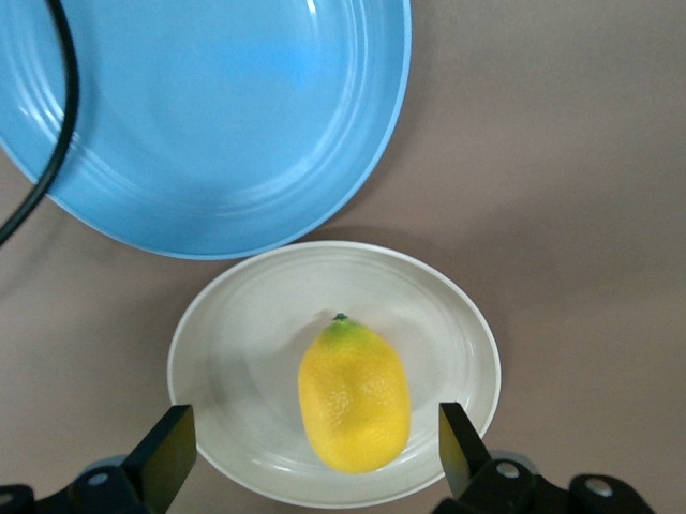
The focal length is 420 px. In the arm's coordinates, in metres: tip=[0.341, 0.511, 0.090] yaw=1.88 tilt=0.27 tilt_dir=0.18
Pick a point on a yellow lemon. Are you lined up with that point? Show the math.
Yellow lemon: at (354, 396)
Where the gripper would land: (328, 326)
Offset right in the image ≈ 0.014 m
Offset up in the image ≈ -0.022 m
Image right, in the arm's axes = (cos(yaw), sin(yaw)) = (cos(1.88), sin(1.88)) = (-0.304, 0.953)
Image up, in the arm's axes = (-sin(yaw), cos(yaw)) = (-0.953, -0.304)
Move = offset right * image right + offset up * image up = 0.014 * (-0.304, 0.953) + (-0.022) * (-0.953, -0.304) = (0.017, 0.020) m
Goal = tip + move = (0.341, 0.511) + (0.017, 0.020) = (0.358, 0.531) m
Length of the move = sqrt(0.017^2 + 0.020^2) = 0.026 m
Lined up (within 0.02 m)? 0.026 >= 0.02, so no
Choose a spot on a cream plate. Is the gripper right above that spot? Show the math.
Cream plate: at (235, 352)
Where the gripper would land: (328, 326)
Offset right in the image ≈ -0.058 m
Offset up in the image ≈ -0.031 m
Image right, in the arm's axes = (cos(yaw), sin(yaw)) = (cos(1.88), sin(1.88)) = (-0.304, 0.953)
Image up, in the arm's axes = (-sin(yaw), cos(yaw)) = (-0.953, -0.304)
Move = offset right * image right + offset up * image up = -0.058 * (-0.304, 0.953) + (-0.031) * (-0.953, -0.304) = (0.047, -0.046) m
Goal = tip + move = (0.341, 0.511) + (0.047, -0.046) = (0.388, 0.465) m
Length of the move = sqrt(0.047^2 + (-0.046)^2) = 0.066 m
Lined up (within 0.02 m)? 0.066 >= 0.02, so no
